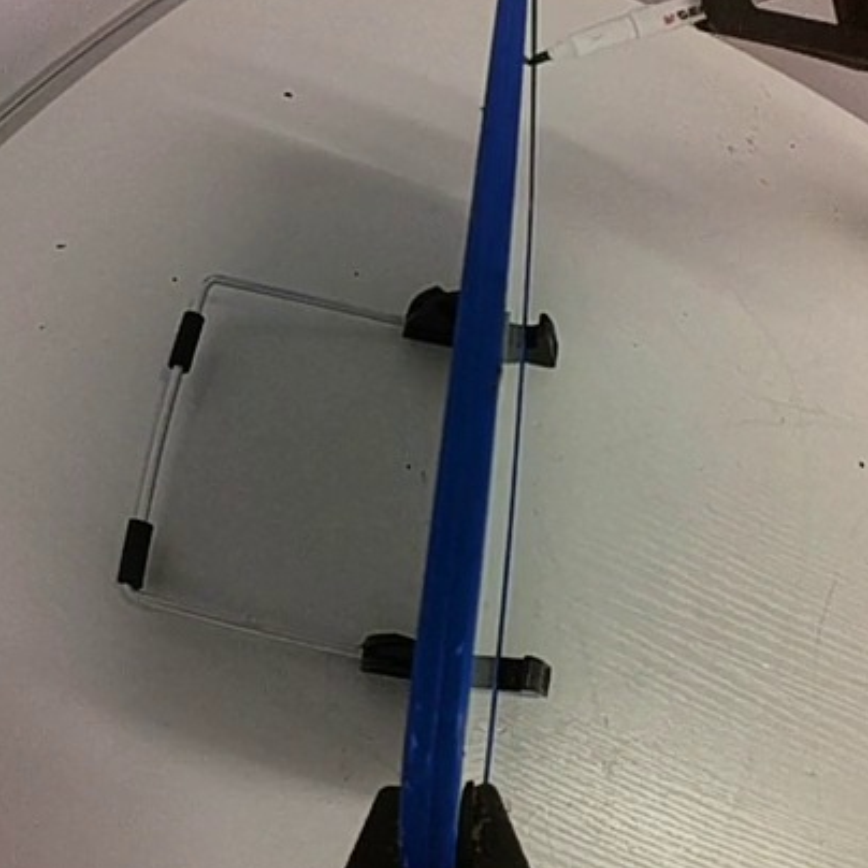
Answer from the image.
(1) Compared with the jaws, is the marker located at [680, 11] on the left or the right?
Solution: Right
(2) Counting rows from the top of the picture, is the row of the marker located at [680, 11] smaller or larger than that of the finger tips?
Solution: Smaller
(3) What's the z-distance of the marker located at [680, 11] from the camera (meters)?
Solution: Approximately 0.195 m
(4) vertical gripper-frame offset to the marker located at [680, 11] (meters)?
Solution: Up 0.124 m
